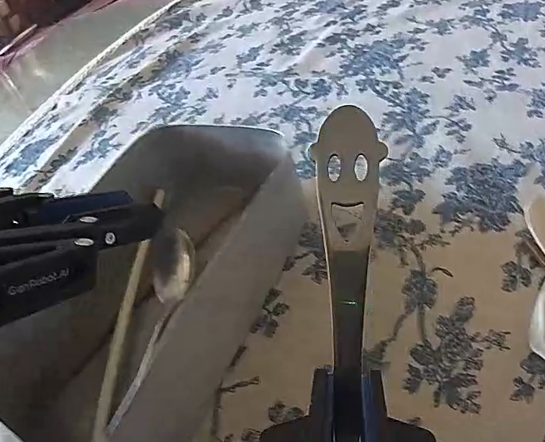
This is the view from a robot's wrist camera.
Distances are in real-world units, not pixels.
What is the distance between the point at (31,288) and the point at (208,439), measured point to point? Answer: Straight-line distance, the point at (31,288) to the point at (208,439): 11.4 centimeters.
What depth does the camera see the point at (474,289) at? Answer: The point at (474,289) lies at roughly 22.9 centimeters from the camera.
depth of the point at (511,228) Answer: From where the picture was taken, the point at (511,228) is about 24.8 centimeters away.
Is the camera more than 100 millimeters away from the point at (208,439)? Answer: Yes
